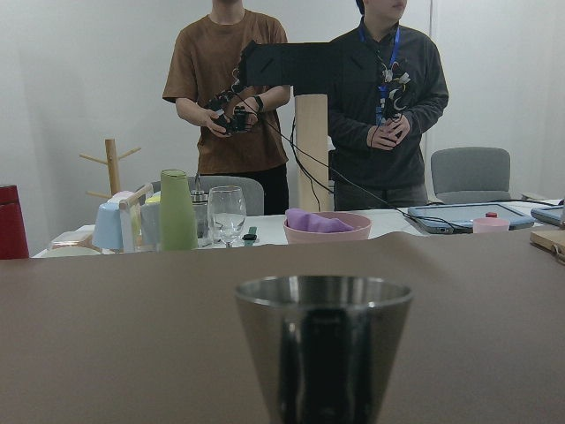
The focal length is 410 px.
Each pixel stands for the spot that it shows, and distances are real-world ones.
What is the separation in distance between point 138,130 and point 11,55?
79.0 cm

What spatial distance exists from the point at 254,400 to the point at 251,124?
1.31 metres

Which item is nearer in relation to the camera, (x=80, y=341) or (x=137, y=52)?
(x=80, y=341)

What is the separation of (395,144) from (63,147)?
6.481 ft

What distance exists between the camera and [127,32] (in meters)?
2.34

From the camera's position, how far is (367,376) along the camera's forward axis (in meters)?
0.21

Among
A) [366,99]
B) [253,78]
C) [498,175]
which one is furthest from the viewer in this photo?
[498,175]

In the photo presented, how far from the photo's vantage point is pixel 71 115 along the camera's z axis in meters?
2.41

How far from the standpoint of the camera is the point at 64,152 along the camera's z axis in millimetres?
2447

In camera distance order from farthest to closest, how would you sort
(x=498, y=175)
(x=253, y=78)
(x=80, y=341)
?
(x=498, y=175) → (x=253, y=78) → (x=80, y=341)

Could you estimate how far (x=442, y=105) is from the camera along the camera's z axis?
160.3 cm

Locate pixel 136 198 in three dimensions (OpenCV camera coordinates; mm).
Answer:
(-317, -35, 890)

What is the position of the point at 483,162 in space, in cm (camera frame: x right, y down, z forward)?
(112.5, -28.9, 230.3)

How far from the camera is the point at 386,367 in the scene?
22.6 cm

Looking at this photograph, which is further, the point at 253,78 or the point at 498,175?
the point at 498,175

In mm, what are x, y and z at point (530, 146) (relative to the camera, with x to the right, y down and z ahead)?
(1662, -459, 2755)

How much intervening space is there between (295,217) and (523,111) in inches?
96.87

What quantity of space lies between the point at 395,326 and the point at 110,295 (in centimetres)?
43.0

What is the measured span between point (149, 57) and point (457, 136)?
1.98 m

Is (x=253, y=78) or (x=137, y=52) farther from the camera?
(x=137, y=52)

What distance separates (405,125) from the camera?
4.744 ft

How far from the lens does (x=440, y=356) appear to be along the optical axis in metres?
0.38

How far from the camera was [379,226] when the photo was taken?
1.22 m
